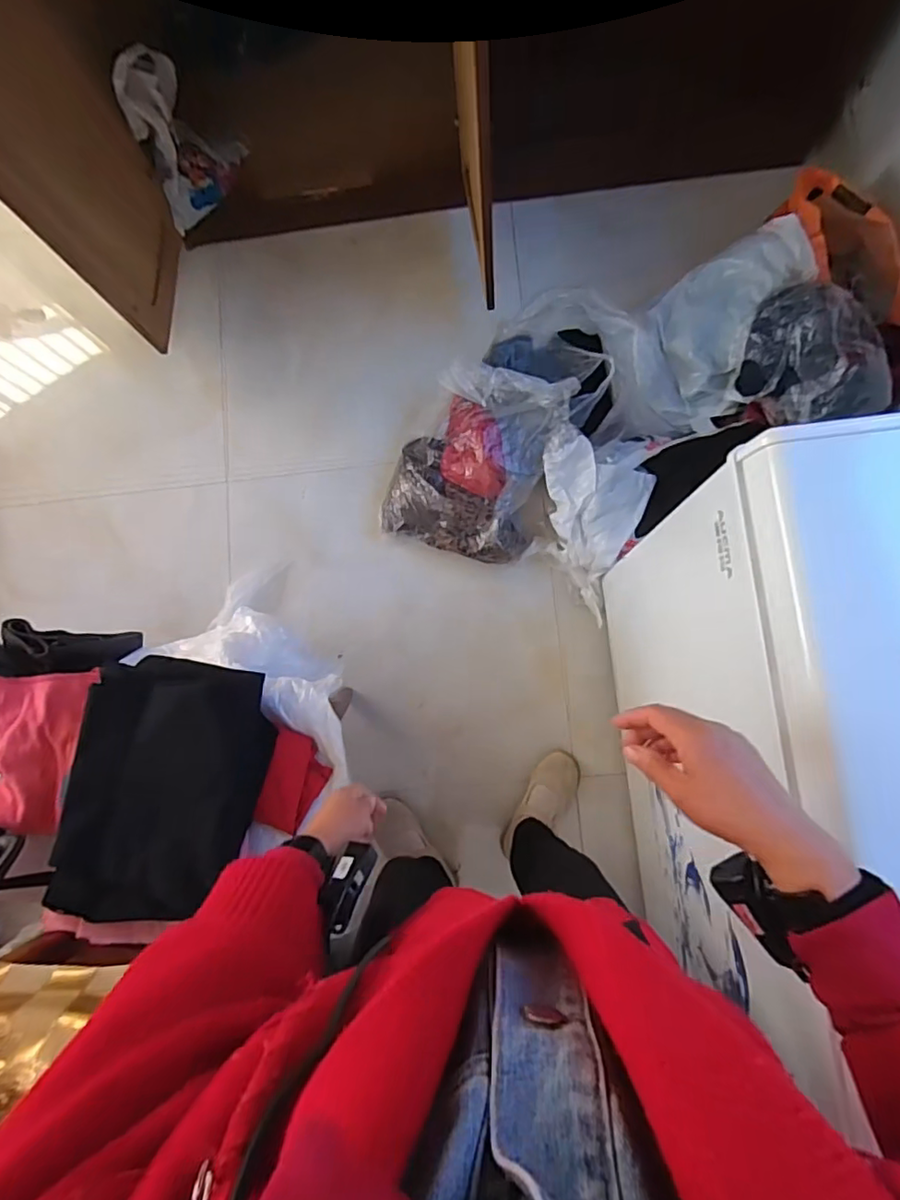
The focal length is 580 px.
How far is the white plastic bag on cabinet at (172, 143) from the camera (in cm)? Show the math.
Endpoints: (134, 44), (212, 212)
Physical size ≈ 42.1 cm
Size in the image = sqrt((212 - 134)^2 + (212 - 44)^2) = 185 px
Distance = focal length * physical size / size in the image = 580 * 42.1 / 185 = 132.0 cm
